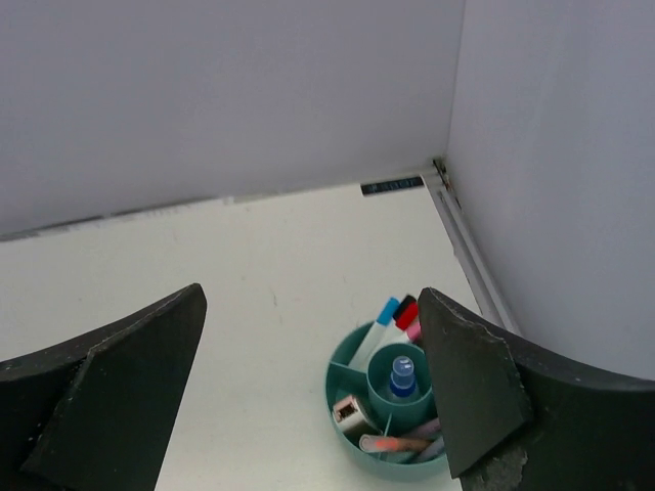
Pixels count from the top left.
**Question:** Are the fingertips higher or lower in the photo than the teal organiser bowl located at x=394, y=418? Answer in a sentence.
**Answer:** The fingertips are higher in the photo.

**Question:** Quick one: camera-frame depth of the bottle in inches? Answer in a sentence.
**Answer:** The picture puts the bottle at a depth of 14 inches.

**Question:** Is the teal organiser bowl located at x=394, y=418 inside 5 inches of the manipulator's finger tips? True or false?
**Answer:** false

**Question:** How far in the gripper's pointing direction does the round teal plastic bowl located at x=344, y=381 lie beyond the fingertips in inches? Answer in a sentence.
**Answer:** The axial distance from the jaws to the round teal plastic bowl located at x=344, y=381 is 3 inches.

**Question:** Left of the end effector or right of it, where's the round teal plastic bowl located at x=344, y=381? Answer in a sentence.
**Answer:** Relative to the end effector, the round teal plastic bowl located at x=344, y=381 falls on the right.

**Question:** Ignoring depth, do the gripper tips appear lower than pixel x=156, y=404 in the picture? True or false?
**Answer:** False.

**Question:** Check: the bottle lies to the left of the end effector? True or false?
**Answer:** false

